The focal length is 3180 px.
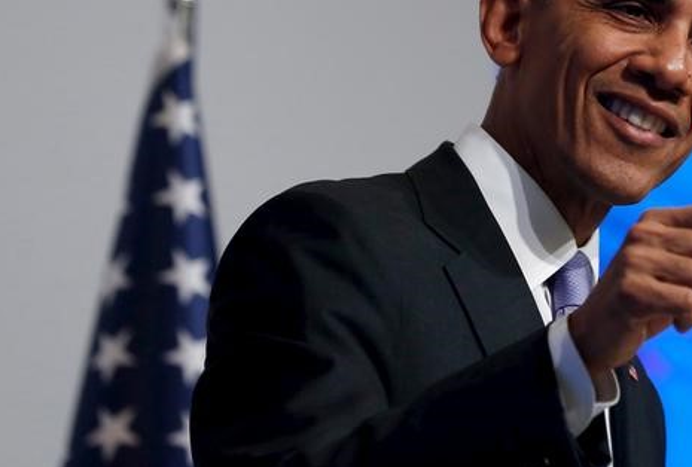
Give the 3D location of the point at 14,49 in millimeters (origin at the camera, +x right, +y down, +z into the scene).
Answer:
(-626, -347, 6016)

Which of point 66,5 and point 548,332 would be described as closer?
point 548,332

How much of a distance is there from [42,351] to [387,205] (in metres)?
2.62

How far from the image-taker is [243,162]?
260 inches

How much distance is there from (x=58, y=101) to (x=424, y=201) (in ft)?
8.59

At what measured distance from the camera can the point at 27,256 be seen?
5.97 m

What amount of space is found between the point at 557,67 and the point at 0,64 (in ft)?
7.68

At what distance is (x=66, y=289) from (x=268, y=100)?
2.75ft

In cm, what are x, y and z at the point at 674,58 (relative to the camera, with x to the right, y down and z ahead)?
(39, -21, 373)

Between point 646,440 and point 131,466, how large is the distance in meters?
1.68

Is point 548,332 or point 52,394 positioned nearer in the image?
point 548,332

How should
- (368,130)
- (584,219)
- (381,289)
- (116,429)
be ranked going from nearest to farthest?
(381,289) → (584,219) → (116,429) → (368,130)

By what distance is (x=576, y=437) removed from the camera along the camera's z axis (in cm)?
269

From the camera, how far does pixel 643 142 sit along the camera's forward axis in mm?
3686

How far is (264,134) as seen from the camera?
6652 millimetres

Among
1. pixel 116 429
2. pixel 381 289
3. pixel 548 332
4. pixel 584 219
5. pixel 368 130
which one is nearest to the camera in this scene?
pixel 548 332

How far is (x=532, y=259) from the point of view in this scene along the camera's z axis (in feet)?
11.9

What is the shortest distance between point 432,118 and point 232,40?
70cm

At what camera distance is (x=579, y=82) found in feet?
12.3

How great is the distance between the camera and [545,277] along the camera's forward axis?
361 cm

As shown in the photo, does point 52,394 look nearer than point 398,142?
Yes

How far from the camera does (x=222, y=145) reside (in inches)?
258

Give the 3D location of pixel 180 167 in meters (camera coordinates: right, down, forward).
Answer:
(-0.30, -0.12, 5.79)
